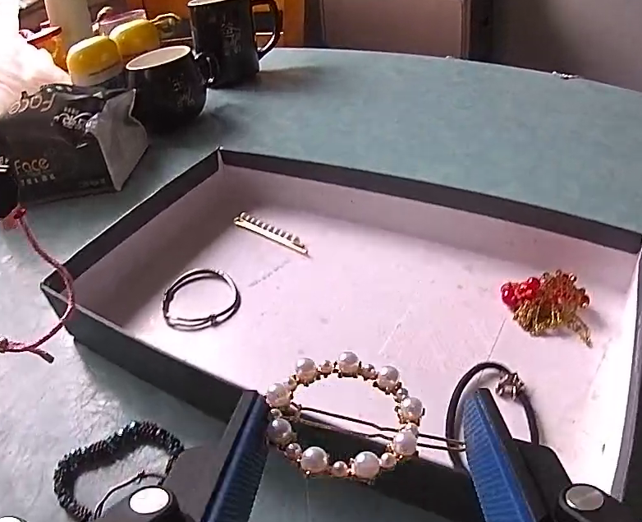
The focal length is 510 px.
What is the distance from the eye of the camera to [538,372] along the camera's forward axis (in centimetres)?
22.1

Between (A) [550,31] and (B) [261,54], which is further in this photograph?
(A) [550,31]

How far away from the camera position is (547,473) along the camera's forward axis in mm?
82

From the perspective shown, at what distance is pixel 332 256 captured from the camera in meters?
0.31

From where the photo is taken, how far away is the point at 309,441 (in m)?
0.18

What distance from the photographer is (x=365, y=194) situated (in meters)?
0.32

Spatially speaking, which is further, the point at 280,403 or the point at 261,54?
the point at 261,54

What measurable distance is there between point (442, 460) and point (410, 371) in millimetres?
50

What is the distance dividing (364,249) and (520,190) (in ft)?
0.45

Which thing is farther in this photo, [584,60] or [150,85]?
[584,60]

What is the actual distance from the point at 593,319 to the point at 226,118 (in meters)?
0.42

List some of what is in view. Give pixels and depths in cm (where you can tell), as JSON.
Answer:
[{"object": "dark beaded bracelet", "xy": [106, 462]}, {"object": "gold comb clip", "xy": [272, 233], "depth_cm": 33.3}, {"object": "pearl ring hair clip", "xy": [344, 428]}, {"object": "open box", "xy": [635, 317]}]

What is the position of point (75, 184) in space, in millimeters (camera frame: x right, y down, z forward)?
(-220, -69, 410)

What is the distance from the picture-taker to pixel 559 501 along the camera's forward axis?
7.1 centimetres

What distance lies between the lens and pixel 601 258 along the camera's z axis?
253 mm

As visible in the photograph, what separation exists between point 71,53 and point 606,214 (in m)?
0.55

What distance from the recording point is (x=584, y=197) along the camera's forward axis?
13.36 inches

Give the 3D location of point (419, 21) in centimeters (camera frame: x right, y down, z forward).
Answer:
(22.6, -57.3, 109.5)
